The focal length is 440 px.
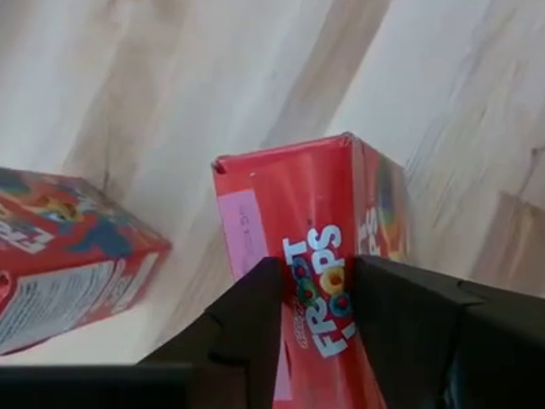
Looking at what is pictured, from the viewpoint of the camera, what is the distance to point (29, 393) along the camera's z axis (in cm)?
3.6

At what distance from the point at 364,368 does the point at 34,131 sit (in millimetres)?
251

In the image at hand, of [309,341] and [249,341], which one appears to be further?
[309,341]

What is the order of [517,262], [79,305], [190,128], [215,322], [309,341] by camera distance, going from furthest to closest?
[190,128], [517,262], [79,305], [309,341], [215,322]

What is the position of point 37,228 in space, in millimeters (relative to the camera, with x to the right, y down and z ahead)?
(-89, 9, 167)

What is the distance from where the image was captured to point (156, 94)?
0.257 m

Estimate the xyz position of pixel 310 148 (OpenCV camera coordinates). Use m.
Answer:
(0.009, -0.013, 0.101)

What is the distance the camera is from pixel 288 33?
9.64 inches

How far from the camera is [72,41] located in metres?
0.270

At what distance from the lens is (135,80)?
0.854 feet

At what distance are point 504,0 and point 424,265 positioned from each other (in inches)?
5.65

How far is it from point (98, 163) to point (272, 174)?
0.614 ft

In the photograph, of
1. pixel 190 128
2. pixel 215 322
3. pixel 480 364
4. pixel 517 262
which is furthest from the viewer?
pixel 190 128

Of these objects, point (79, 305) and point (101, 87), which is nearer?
point (79, 305)

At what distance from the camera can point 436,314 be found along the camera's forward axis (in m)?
0.066

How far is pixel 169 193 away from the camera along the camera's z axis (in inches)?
9.91

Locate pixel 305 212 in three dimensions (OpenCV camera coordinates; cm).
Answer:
(0.8, 0.2, 10.2)

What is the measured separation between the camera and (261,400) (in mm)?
67

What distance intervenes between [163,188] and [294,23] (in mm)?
118

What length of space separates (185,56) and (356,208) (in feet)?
0.616

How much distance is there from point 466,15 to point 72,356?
29.1 centimetres

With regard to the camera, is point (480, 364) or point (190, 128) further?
point (190, 128)

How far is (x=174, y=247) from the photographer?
250 millimetres
